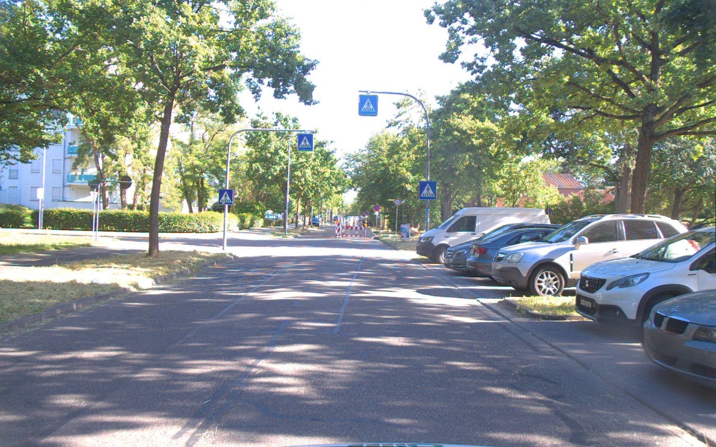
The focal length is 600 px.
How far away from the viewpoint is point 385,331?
8.32 meters

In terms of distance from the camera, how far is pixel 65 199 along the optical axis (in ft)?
204

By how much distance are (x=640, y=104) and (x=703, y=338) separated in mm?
13827

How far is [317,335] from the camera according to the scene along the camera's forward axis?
788 cm

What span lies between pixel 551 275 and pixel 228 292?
679 cm

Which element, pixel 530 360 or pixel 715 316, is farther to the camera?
pixel 530 360

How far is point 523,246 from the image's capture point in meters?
12.9

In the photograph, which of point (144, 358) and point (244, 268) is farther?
point (244, 268)

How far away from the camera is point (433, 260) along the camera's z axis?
80.3 ft

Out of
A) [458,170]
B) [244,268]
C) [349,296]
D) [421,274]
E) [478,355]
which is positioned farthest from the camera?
[458,170]

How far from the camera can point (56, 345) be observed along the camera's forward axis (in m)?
7.35

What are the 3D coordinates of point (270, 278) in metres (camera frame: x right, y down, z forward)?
(-2.43, 1.44, 15.64)

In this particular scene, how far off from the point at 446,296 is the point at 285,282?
4.09 m

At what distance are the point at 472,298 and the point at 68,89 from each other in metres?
20.1

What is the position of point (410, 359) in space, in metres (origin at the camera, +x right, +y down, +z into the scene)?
(0.51, 1.47, 6.64)

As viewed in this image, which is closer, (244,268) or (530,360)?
(530,360)

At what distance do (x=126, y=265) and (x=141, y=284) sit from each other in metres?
3.31

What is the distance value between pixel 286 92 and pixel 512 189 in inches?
1884

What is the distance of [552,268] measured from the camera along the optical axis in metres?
12.6

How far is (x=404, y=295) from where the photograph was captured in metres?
12.4

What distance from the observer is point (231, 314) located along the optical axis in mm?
9605

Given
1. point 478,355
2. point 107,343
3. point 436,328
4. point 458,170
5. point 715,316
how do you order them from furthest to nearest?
point 458,170
point 436,328
point 107,343
point 478,355
point 715,316

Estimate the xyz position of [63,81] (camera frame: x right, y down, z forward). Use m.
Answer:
(-12.06, -5.28, 24.13)
